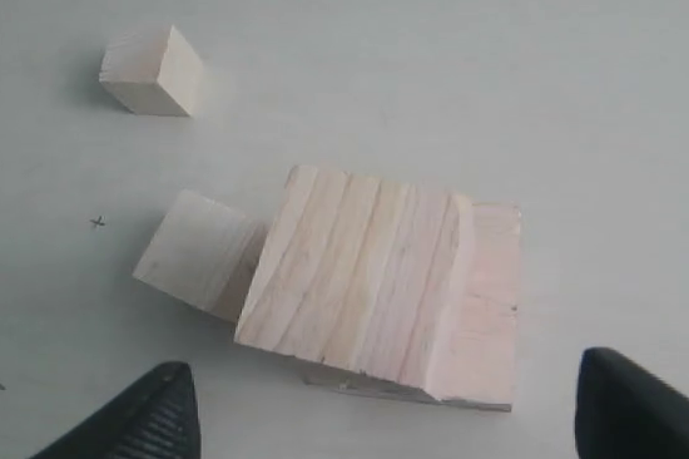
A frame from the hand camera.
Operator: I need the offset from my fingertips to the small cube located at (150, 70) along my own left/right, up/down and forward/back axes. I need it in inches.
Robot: Left by 5.0 inches, up by 1.4 inches and forward by 10.3 inches
